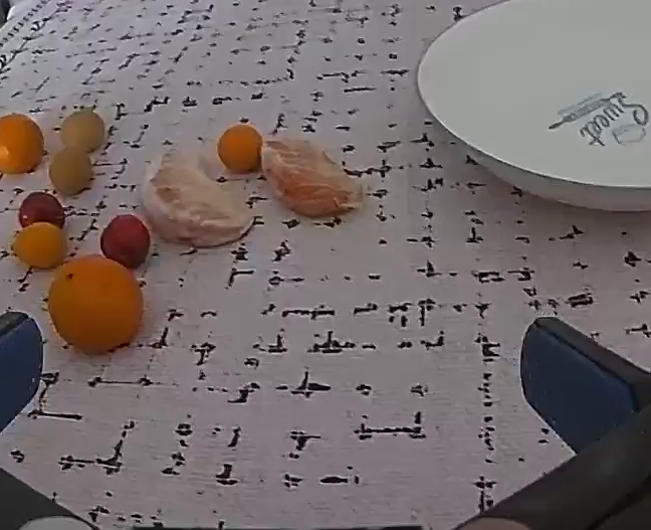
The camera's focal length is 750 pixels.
### So which is further, the surface at (381, 515) or the surface at (219, 322)?
The surface at (219, 322) is further away.

### the depth at the surface at (236, 292), in m?
0.329 meters, roughly.

### distance camera the surface at (540, 44)
(Unit: m)
Its depth is about 0.415 meters.

### I need to know which of the surface at (636, 391) and the surface at (191, 6) is farther from the camera.
The surface at (191, 6) is further away.

### Quick sanity check: the surface at (552, 348) more than 0.3 meters out from the camera? Answer yes or no.
no

### Distance from the surface at (219, 322) to the surface at (540, 44), in m?
Roughly 0.249 meters in a straight line.

### Between the surface at (636, 391) and the surface at (381, 515), what's the distance, in m?
Looks like 0.162 meters.

### If you stretched a string from the surface at (552, 348) straight to the surface at (236, 292), how long would it be, in m?
Estimated: 0.226 meters.

